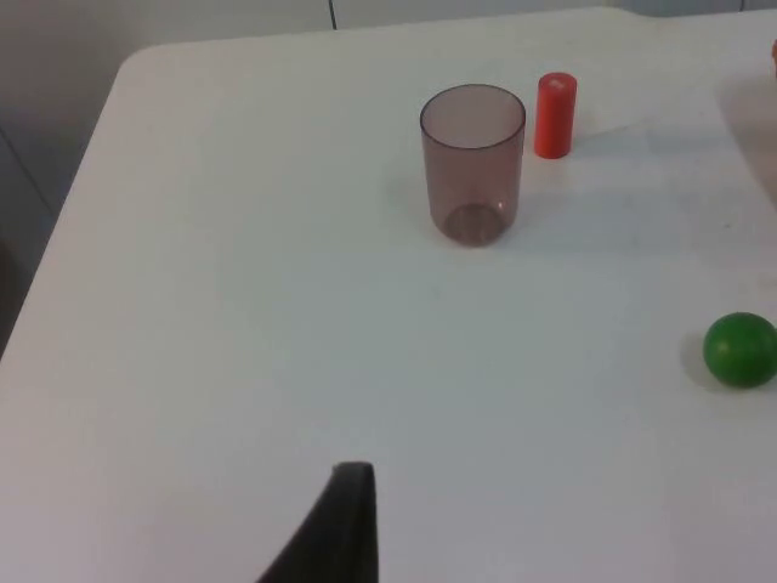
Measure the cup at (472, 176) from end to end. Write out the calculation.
Physical size ~ 11.3 cm
Edge pixels: (472, 84), (472, 247)
Size in pixels = 247 - 84 = 163 px
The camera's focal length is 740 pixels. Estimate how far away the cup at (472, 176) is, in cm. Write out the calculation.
Distance from the camera = focal length * physical size / size in pixels = 740 * 11.3 / 163 = 51.3 cm
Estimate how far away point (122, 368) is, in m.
0.498
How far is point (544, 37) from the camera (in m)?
0.717
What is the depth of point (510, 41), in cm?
71.7
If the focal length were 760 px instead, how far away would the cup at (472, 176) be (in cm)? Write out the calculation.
Distance from the camera = focal length * physical size / size in pixels = 760 * 11.3 / 163 = 52.7 cm
